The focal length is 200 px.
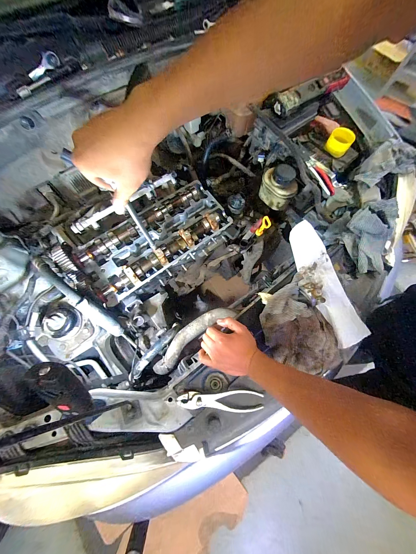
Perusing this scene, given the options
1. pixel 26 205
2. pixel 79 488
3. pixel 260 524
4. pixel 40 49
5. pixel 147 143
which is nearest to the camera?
pixel 147 143

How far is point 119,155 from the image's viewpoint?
0.822 feet

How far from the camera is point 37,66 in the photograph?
1.596ft

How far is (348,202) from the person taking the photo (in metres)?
0.63

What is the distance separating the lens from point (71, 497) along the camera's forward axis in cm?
36.7

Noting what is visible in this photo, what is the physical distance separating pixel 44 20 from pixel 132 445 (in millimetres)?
985

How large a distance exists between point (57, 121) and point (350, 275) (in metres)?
0.93

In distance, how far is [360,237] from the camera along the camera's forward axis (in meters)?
0.57

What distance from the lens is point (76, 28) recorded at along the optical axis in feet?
1.69

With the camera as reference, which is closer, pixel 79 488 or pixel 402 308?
pixel 79 488

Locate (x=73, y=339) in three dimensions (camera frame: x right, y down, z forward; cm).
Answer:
(-40.1, 18.7, 60.2)

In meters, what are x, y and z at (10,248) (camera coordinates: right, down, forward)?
(-0.546, -0.080, 0.557)

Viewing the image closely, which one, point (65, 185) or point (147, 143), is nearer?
point (147, 143)

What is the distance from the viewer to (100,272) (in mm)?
556

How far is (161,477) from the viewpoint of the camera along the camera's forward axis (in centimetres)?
48.6

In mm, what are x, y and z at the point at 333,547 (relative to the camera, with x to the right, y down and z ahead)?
(647, 1394, 1039)

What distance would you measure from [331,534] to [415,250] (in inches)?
74.76

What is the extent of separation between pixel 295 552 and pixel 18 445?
1.46m

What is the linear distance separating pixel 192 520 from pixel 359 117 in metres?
1.92

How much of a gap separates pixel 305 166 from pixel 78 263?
72.6 cm

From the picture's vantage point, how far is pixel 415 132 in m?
1.66

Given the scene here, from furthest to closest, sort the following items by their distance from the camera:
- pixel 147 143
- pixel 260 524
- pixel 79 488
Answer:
1. pixel 260 524
2. pixel 79 488
3. pixel 147 143
